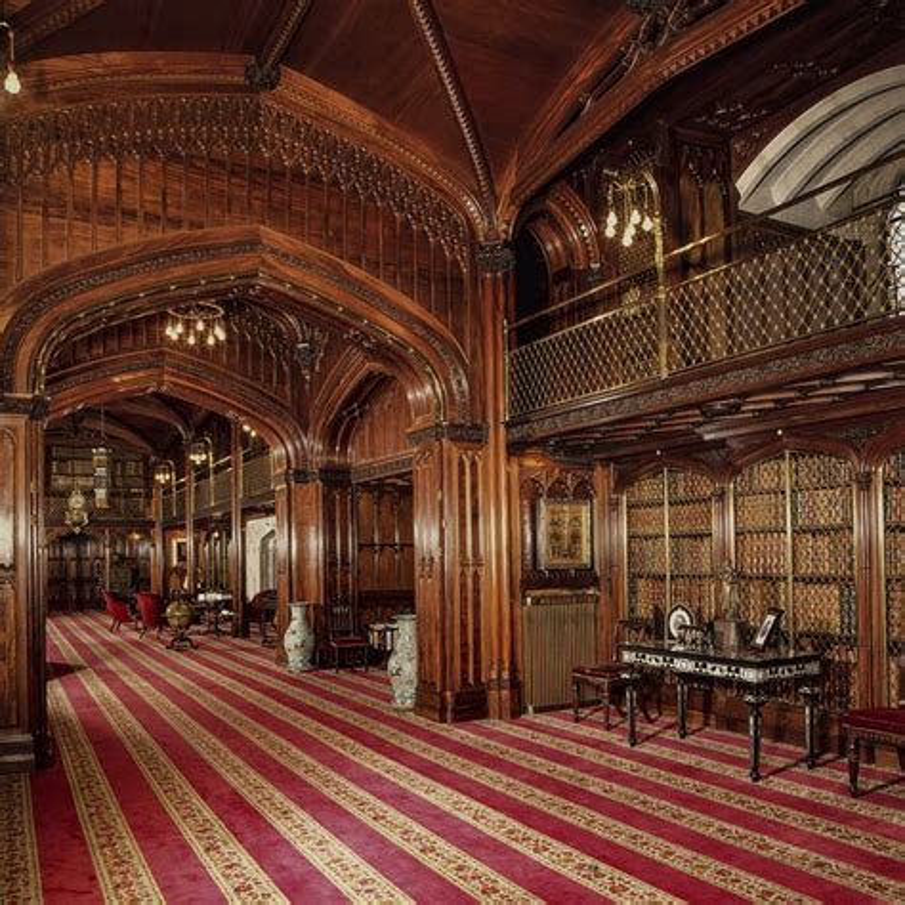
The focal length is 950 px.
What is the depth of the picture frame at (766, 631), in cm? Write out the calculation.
Edge pixels: (778, 608), (757, 650)
True span ≈ 38.8 cm
Span in the image = √((778 − 757)² + (650 − 608)²) = 47 px
Depth = focal length × true span / span in the image = 950 × 38.8 / 47 = 784.3 cm
